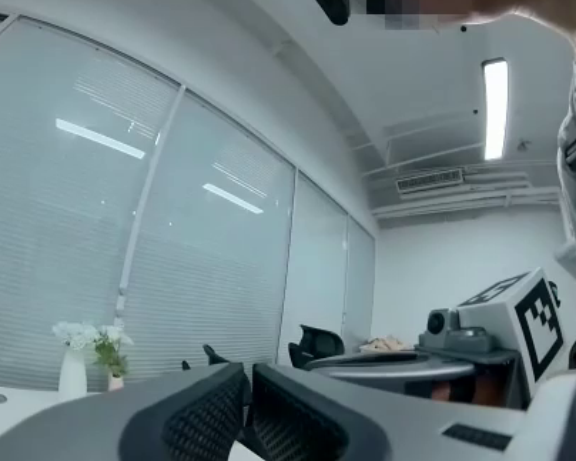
| depth of the point at [381, 134] | 288 centimeters. |
| estimated 3D distance, the point at [157, 296] to the point at [260, 240] | 79 centimeters. |
| the point at [327, 150] depth value | 258 centimeters. |
| farther from camera (the point at [100, 290] vs the point at [157, 296]) | The point at [157, 296]. |
| nearer item, the point at [62, 313] vs the point at [220, 70] | The point at [62, 313]. |
| depth of the point at [260, 240] | 149 centimeters. |
